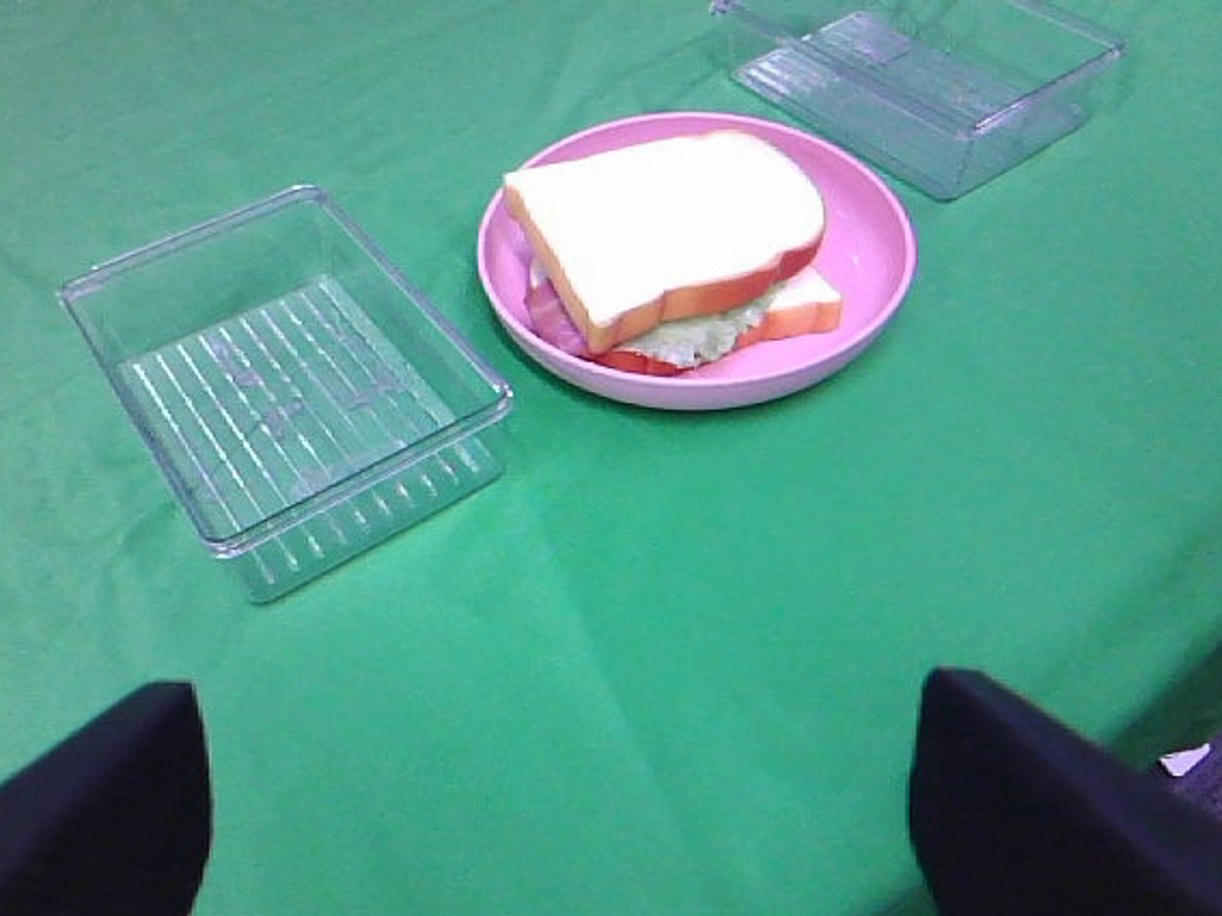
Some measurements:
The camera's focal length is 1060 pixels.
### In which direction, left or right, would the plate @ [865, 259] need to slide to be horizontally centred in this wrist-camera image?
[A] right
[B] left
[B] left

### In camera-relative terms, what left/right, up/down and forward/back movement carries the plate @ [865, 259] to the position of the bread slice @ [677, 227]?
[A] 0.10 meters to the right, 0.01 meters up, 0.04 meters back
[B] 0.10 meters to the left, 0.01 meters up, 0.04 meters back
[B] 0.10 meters to the left, 0.01 meters up, 0.04 meters back

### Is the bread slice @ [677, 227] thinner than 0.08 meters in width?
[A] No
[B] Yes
[A] No

